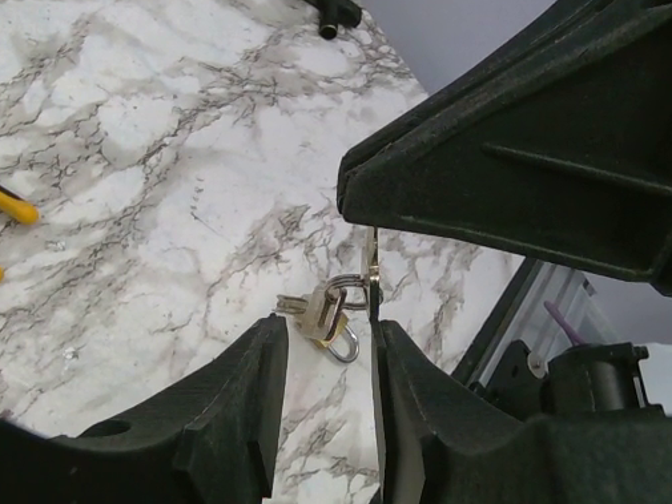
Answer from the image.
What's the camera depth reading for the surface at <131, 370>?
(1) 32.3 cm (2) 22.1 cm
1
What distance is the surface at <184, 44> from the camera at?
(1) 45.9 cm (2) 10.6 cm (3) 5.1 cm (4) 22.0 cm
1
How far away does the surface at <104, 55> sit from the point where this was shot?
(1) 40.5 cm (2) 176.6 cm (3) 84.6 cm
1
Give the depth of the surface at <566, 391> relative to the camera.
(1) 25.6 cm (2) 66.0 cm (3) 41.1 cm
3
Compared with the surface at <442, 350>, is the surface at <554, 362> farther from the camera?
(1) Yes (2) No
2
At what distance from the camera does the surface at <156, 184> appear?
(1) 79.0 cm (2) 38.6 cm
2
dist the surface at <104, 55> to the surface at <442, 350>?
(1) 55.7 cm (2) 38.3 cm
2
